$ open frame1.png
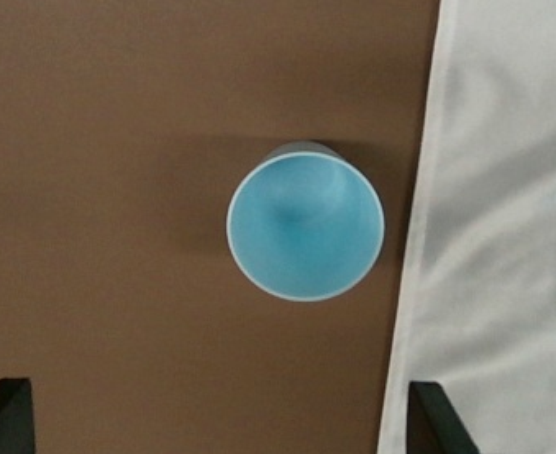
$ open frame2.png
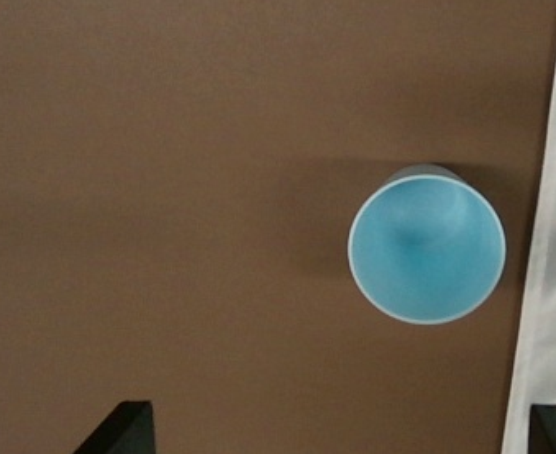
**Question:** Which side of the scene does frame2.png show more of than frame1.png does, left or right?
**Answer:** left

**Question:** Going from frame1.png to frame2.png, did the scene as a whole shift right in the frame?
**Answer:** yes

